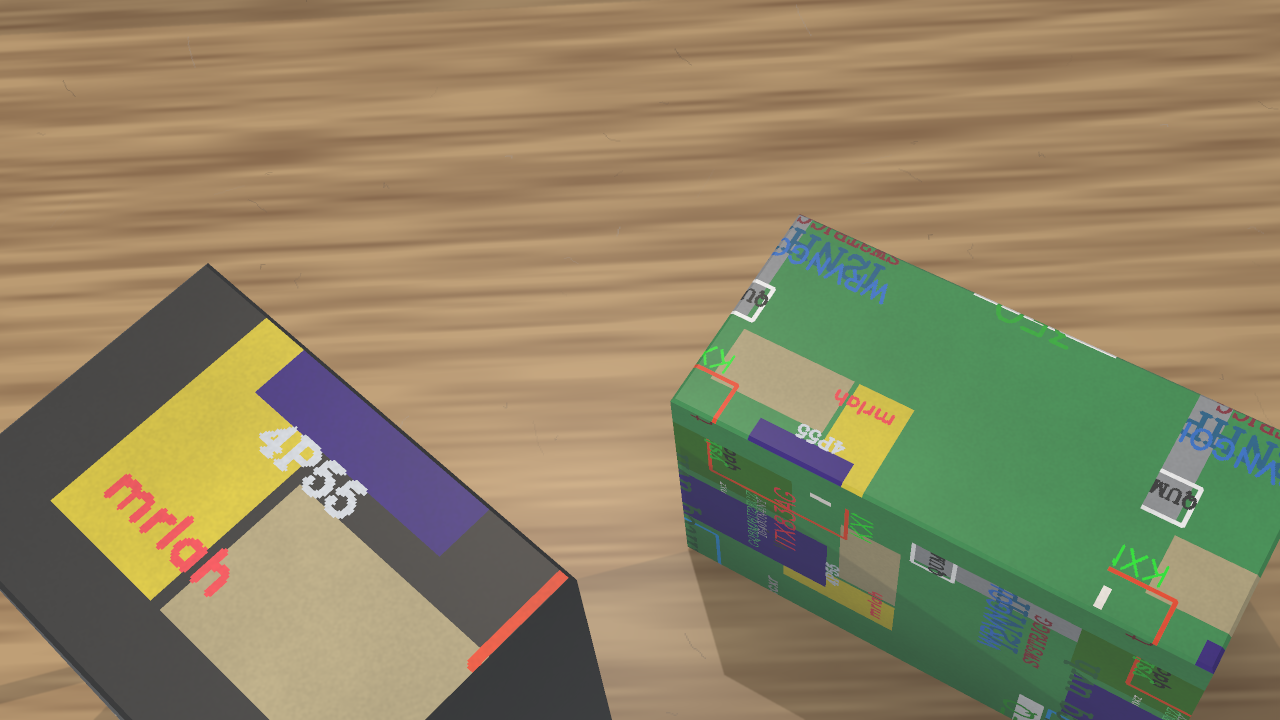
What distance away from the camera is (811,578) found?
0.423 meters

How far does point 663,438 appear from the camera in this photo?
469 mm

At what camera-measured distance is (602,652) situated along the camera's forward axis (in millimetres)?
440

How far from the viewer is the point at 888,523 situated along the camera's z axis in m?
0.377

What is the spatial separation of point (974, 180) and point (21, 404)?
270 millimetres

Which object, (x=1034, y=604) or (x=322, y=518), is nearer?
(x=322, y=518)

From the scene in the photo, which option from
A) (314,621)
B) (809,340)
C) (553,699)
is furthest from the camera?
(809,340)

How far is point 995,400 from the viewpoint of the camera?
1.255 feet

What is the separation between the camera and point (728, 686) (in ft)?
1.420

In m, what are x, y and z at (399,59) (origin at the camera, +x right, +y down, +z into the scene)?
(-0.073, -0.091, 0.544)

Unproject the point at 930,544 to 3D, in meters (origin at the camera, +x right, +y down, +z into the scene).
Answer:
(0.060, 0.038, 0.373)

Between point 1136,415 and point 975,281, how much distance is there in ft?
0.377

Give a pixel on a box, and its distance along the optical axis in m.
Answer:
[973, 486], 0.372 m

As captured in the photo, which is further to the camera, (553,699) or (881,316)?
(881,316)

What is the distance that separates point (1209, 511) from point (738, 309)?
108 millimetres

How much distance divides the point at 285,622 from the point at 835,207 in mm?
268

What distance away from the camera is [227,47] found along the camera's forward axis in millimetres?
552

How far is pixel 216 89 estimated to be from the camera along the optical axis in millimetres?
543
